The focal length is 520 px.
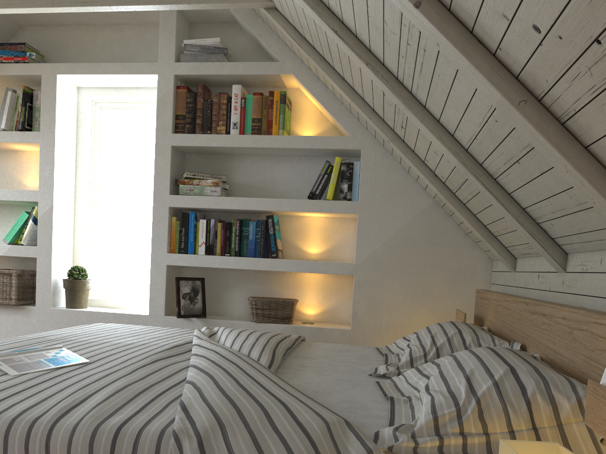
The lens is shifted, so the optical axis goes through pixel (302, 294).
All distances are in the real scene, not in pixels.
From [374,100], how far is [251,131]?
0.95 m

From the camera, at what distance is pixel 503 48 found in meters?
0.94

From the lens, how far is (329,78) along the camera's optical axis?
2.24 metres

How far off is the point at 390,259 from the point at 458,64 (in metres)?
1.68

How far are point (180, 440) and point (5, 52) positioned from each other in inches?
118

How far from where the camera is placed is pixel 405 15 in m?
1.07

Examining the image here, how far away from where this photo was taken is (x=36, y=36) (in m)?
3.16

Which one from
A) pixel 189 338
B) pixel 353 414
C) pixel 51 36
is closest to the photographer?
pixel 353 414

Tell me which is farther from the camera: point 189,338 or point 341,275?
point 341,275

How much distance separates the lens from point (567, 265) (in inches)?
60.7

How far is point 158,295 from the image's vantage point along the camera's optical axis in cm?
290

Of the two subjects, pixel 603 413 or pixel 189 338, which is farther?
pixel 189 338

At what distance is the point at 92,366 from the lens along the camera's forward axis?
1.41 m

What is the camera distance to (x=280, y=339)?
1963 millimetres

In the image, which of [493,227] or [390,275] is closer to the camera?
[493,227]

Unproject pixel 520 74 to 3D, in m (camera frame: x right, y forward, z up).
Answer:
(0.40, 0.96, 0.41)

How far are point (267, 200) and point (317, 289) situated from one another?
0.58 metres

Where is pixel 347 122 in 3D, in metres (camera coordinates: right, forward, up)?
(0.23, 2.70, 0.89)

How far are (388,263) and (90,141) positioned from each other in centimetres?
199

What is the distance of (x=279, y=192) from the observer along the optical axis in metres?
2.97

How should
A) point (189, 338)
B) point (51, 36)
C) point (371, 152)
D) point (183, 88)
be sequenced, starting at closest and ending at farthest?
point (189, 338)
point (371, 152)
point (183, 88)
point (51, 36)

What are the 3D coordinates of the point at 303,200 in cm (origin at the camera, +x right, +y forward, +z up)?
(0, 275, 50)

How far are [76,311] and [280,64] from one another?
1783 mm
